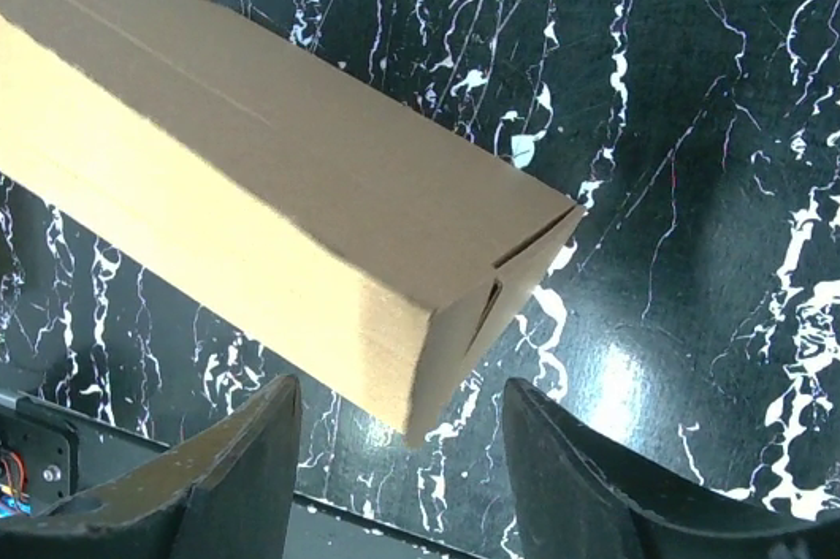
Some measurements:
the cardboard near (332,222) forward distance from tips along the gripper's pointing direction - 5.3 cm
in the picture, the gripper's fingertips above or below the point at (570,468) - above
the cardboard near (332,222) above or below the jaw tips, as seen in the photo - above
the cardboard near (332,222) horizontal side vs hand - left
